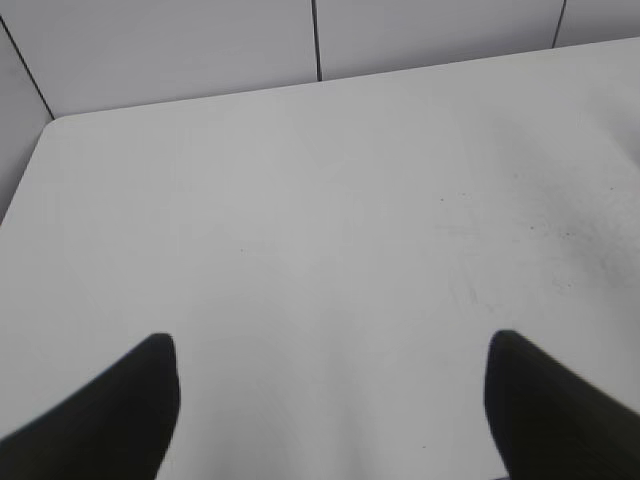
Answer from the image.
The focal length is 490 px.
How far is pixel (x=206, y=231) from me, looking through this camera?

51.9 centimetres

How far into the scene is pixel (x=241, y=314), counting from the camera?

43.6 centimetres

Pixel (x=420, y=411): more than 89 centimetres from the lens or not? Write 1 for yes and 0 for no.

0

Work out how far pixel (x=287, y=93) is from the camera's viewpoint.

71.8 centimetres

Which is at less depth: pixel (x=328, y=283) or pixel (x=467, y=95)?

Pixel (x=328, y=283)

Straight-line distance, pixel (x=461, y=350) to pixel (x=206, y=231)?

28.0 centimetres

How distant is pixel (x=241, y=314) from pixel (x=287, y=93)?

39.1 centimetres

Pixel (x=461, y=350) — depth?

39.3 centimetres

